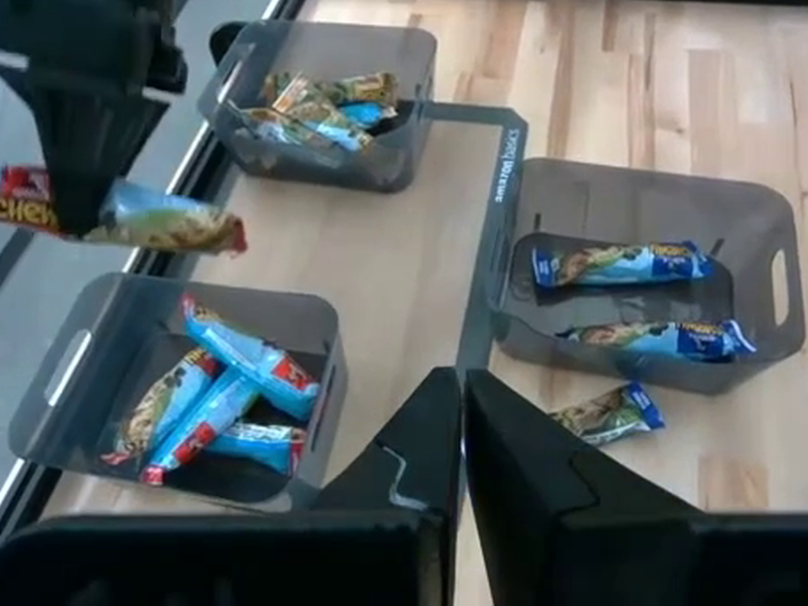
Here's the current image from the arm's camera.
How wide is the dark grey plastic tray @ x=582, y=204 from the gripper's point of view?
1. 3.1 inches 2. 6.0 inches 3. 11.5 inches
2

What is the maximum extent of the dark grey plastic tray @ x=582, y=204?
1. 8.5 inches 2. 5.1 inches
1

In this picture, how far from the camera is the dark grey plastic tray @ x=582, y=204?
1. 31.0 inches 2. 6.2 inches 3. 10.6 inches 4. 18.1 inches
4

